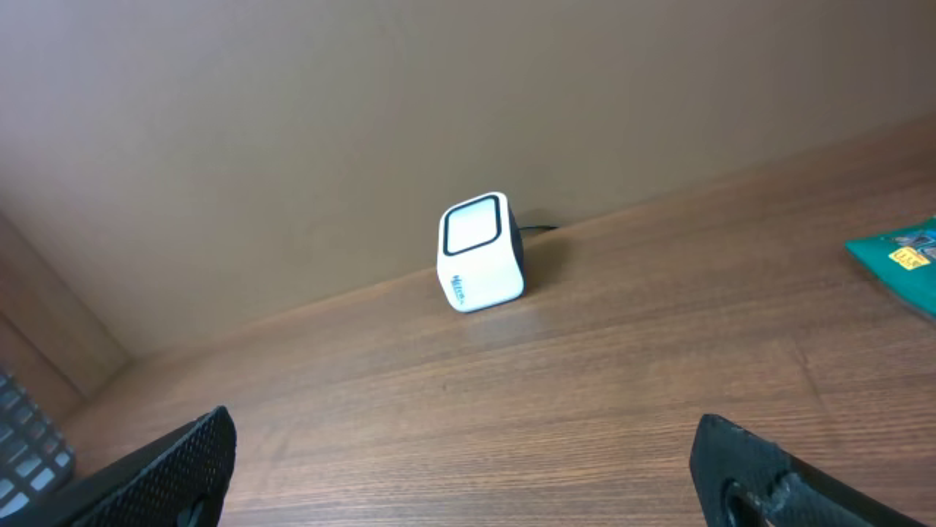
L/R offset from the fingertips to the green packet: 295 mm to the right.
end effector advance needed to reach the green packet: 226 mm.
